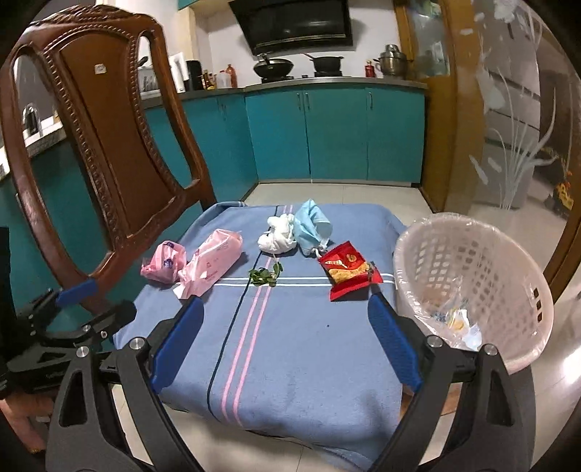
- How far from the camera would you say the light blue crumpled bag seen at (312, 225) is?
- 0.344 m
- How far from the camera would you say the long pink pack seen at (214, 260) is?
- 0.326 m
- How far from the camera would you say the white lined basket seen at (454, 261) is?
- 0.334 m
- How far from the camera would you say the blue striped blanket seen at (291, 345) is?
- 0.234 m
- How far from the camera would you say the red snack wrapper seen at (349, 271) is?
- 0.292 m
- How far from the camera would you say the small pink bag seen at (165, 261) is?
- 0.326 m
- How far off is the white wad seen at (278, 238) from whoever took this picture?
- 0.354 m
